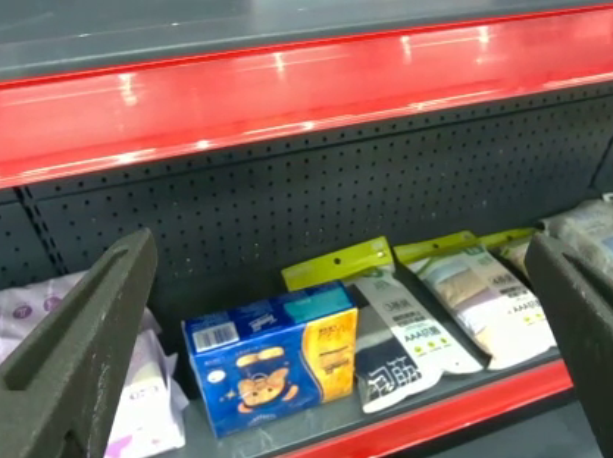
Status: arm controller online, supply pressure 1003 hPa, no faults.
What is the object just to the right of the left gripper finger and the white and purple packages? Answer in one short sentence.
It is a blue and yellow box with a cartoon bear on the front.
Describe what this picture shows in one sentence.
A gripper reaches toward a dark store shelf with red edging that holds packaged goods, including a box and several plastic bags.
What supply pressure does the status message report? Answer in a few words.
1003 hPa
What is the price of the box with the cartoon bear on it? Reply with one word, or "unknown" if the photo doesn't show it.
Unknown
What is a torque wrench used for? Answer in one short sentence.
It tightens bolts or nuts to a set torque.
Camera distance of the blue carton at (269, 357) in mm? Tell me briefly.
It's 460mm away.
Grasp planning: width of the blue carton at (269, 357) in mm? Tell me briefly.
Just about 160mm.
